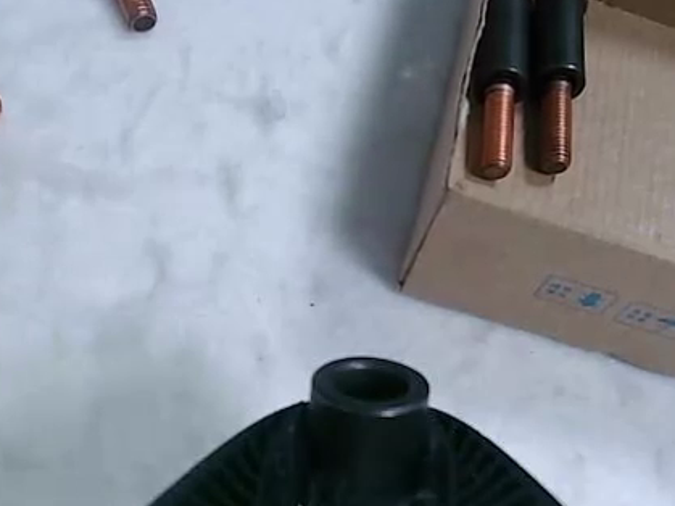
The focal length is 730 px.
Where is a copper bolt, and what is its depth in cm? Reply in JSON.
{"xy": [496, 113], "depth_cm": 22.4}
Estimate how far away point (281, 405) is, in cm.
18.6
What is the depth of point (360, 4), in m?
0.25
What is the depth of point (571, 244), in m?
0.17
